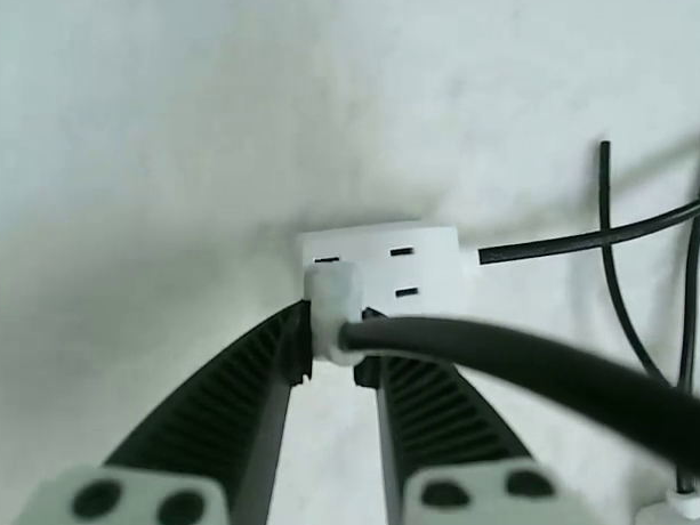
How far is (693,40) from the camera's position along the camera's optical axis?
0.18m

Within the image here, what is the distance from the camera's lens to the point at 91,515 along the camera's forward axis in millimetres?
70

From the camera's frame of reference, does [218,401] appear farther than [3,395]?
No

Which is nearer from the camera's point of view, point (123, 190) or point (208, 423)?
point (208, 423)

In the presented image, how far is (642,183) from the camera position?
17.6cm

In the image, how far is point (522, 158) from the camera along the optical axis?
0.17 metres

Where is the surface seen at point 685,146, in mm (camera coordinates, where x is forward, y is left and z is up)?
(179, -118, 41)

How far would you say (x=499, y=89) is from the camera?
0.17 metres

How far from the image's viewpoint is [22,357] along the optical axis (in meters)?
0.15

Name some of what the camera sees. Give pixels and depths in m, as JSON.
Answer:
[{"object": "white plug", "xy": [329, 306], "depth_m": 0.120}, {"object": "white outlet block", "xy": [428, 272], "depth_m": 0.146}, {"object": "counter", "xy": [154, 134], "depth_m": 0.159}]

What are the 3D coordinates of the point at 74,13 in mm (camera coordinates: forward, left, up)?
(158, 84, 76)

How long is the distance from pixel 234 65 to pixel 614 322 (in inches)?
5.94

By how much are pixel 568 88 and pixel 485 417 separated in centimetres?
13.0

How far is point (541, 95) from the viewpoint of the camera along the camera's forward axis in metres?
0.17

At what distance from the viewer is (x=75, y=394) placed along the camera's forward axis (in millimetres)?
155

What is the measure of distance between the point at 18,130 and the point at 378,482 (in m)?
0.15

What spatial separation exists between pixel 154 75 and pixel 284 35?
4.2 centimetres
